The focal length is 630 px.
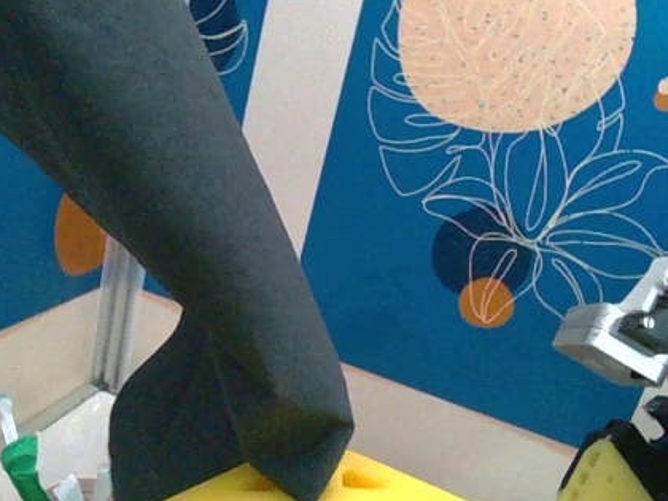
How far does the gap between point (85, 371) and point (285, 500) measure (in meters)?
0.855

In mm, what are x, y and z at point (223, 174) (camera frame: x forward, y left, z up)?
(65, 12, 8)

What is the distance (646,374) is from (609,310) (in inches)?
1.26

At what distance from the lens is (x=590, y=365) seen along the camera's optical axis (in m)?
0.314

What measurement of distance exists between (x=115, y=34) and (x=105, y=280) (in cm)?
82.3

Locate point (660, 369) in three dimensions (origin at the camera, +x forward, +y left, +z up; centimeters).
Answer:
(29.1, -14.9, -5.4)

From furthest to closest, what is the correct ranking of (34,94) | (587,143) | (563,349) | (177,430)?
(587,143), (563,349), (177,430), (34,94)

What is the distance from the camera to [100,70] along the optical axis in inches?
2.34

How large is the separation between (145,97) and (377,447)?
2.609ft

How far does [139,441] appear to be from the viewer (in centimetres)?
12.3

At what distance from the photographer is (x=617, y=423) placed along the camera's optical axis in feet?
1.134

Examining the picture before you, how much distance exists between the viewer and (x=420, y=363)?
76.9 centimetres

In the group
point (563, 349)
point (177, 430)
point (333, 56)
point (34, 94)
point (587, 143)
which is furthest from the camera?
point (333, 56)

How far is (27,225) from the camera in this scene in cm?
65.3

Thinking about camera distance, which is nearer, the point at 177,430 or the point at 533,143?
the point at 177,430

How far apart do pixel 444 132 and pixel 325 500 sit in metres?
0.665

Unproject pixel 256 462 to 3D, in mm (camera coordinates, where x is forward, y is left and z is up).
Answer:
(77, 10, -26)

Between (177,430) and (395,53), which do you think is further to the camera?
(395,53)

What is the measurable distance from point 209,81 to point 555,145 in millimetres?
670

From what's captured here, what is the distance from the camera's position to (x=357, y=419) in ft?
2.643

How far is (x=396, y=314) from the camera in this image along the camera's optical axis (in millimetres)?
765

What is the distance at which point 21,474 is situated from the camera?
381 millimetres

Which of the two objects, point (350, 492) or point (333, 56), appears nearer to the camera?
point (350, 492)
